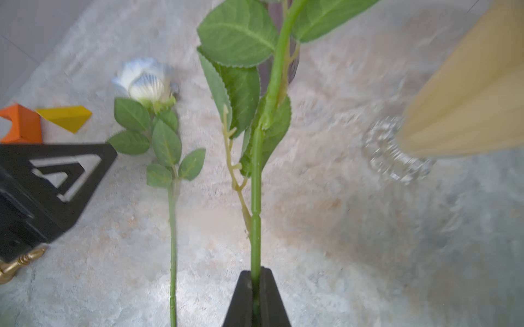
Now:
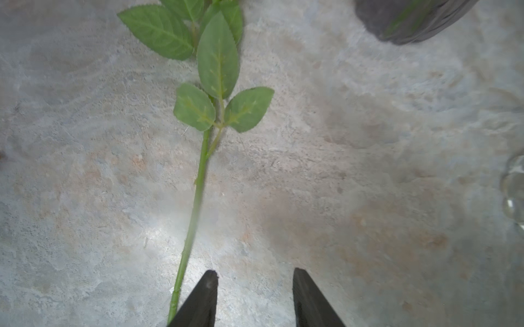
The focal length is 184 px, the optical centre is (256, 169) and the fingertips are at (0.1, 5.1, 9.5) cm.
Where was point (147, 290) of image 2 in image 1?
[153, 304]
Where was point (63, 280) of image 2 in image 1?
[97, 317]
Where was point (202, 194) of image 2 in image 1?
[175, 227]
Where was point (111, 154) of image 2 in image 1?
[114, 222]
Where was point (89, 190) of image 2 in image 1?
[104, 250]
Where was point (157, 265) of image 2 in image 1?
[156, 284]
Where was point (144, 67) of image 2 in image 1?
[124, 163]
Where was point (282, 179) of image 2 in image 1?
[224, 199]
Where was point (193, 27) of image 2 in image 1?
[147, 133]
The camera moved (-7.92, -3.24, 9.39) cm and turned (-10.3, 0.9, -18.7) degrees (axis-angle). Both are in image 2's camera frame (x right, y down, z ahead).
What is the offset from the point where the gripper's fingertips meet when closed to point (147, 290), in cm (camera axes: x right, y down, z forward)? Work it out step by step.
In image 1: (153, 304)
Lens distortion: small
Corrected for the turn = (153, 304) rotated by (10.3, -0.9, 18.7) degrees = (129, 224)
Shift in y = 224 - 290 = -66 px
Pixels from centre = 224 - 169 = 55 px
Depth = (focal length * move down - pixels from centre * move ahead) / shift = (184 * (-3.24) - 55 * 9.39) / (-66) = (-596.16 - 516.45) / (-66) = -1112.61 / (-66) = 16.9 cm
Right of the camera: about -10.0 cm
Down from the camera: about 10.5 cm
From the fingertips = (right, down, depth) - fingertips = (-10.0, 10.5, 16.9) - (0.1, 5.1, 9.5) = (-10.1, 5.4, 7.4) cm
Would closing now pinch that exact spot? no
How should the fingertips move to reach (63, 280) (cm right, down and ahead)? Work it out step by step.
In image 1: (97, 317)
Lens distortion: small, but non-square pixels can throw off triangulation
Depth: about 16.2 cm
Right of the camera: about -17.1 cm
Down from the camera: about 9.2 cm
From the fingertips = (right, down, depth) - fingertips = (-17.1, 9.2, 16.2) - (0.1, 5.1, 9.5) = (-17.2, 4.1, 6.7) cm
Would closing now pinch that exact spot? no
